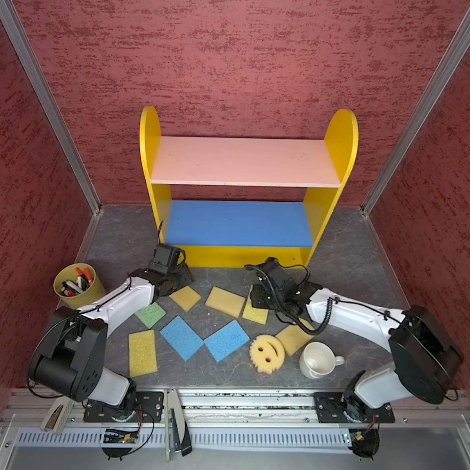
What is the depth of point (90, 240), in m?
1.152
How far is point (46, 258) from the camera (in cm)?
92.6
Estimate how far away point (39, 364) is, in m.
0.446
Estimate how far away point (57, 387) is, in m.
0.436
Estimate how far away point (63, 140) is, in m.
0.998
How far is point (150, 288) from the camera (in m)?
0.621
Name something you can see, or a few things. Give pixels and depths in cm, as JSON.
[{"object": "white mug", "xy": [317, 360], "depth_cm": 82.8}]
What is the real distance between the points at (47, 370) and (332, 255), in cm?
95.9
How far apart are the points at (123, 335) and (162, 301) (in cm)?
15.4
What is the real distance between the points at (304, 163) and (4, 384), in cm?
99.1
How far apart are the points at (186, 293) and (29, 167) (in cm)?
61.6
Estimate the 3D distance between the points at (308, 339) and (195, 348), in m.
0.342
